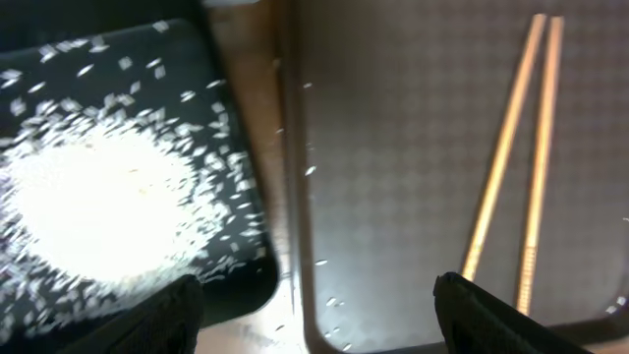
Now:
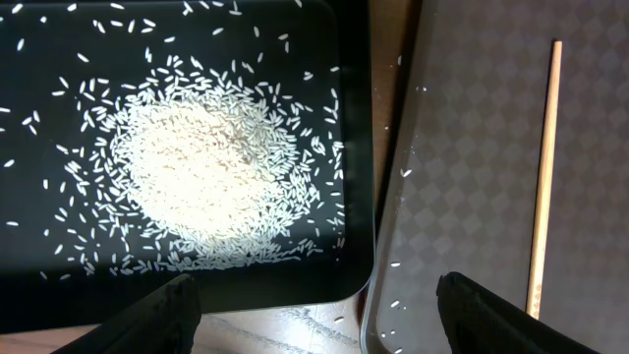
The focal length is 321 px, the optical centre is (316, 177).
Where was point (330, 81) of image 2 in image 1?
[208, 97]
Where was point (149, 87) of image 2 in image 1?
[26, 138]
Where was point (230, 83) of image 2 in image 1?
[110, 118]
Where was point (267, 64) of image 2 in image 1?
[145, 92]
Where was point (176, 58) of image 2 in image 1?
[48, 104]
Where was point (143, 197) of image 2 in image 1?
[46, 248]
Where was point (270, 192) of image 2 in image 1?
[177, 217]
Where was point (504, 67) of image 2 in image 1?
[382, 49]
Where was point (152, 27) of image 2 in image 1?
[16, 77]
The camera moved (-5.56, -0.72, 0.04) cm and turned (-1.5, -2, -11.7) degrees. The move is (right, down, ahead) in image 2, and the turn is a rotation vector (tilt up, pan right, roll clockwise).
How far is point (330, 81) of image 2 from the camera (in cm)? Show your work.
Match in image 1: (208, 97)
Lens distortion: small
Without the rotation = (208, 97) rotated by (1.5, 2, 11.7) degrees = (239, 70)
Parallax in x = 239 - 330 = -91 px
Pixels from centre = 239 - 316 = -77 px
Depth = (focal length * move right - pixels from centre * move ahead) / parallax = (321 * (-5.56) - (-77) * 0.04) / (-91) = (-1784.76 - (-3.08)) / (-91) = -1781.68 / (-91) = 19.6 cm
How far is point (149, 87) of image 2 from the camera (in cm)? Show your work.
Match in image 1: (26, 138)
Lens distortion: small
Without the rotation = (26, 138) rotated by (1.5, 2, 11.7) degrees = (58, 75)
Parallax in x = 58 - 149 = -91 px
Pixels from centre = 58 - 316 = -258 px
Depth = (focal length * move right - pixels from centre * move ahead) / parallax = (321 * (-5.56) - (-258) * 0.04) / (-91) = (-1784.76 - (-10.32)) / (-91) = -1774.44 / (-91) = 19.5 cm
